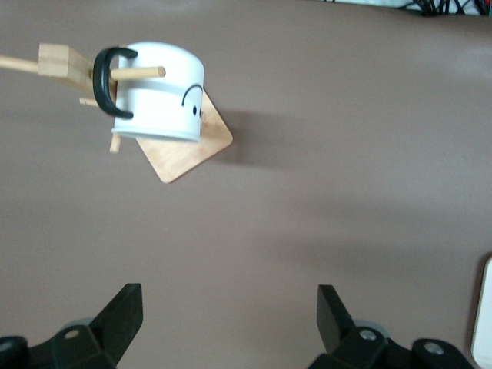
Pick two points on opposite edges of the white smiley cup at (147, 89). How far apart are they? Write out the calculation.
Actual span ≈ 10.6 cm
Opposite edges: (93, 86), (202, 93)
Apparent span = √((202 - 93)² + (93 - 86)²) = 109 px
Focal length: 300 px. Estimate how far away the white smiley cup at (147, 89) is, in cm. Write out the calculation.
Depth = focal length · actual span / apparent span = 300 · 10.6 / 109 = 29.2 cm
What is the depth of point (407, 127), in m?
0.547
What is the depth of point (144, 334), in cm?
59.4
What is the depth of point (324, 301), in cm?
13.4
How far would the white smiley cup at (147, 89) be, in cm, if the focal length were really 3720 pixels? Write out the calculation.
Depth = focal length · actual span / apparent span = 3720 · 10.6 / 109 = 361.8 cm
